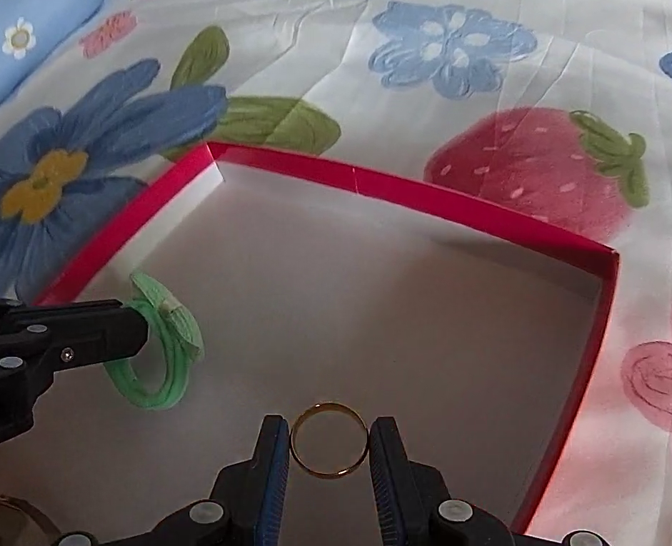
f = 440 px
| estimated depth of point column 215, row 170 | 9.4 inches |
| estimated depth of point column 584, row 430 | 4.9 inches |
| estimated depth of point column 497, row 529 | 2.6 inches |
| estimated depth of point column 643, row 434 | 4.6 inches |
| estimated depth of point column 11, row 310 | 5.2 inches |
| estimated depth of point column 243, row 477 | 3.4 inches |
